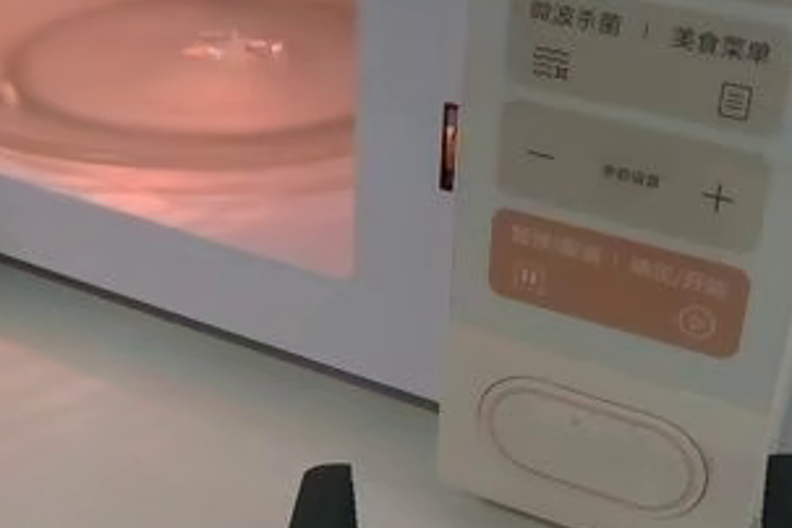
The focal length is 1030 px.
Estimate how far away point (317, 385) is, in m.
0.331
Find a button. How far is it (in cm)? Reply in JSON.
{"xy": [592, 448], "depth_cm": 25.2}
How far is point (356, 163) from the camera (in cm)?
25.7
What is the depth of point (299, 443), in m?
0.306
